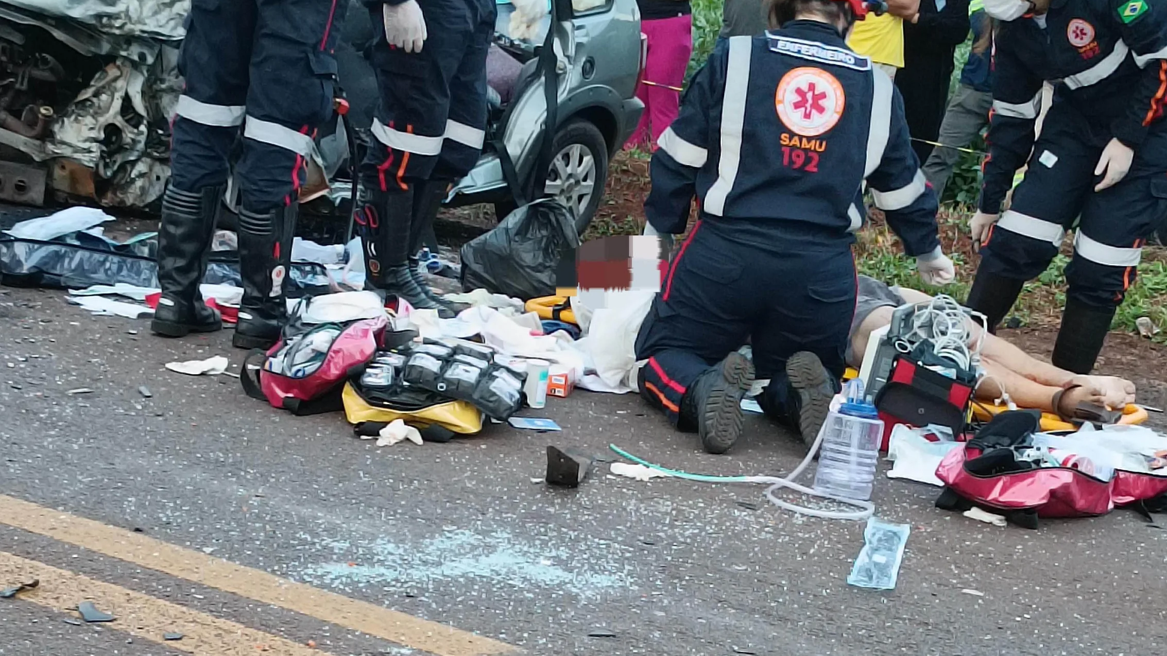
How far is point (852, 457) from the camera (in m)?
4.871
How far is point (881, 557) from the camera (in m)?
4.250
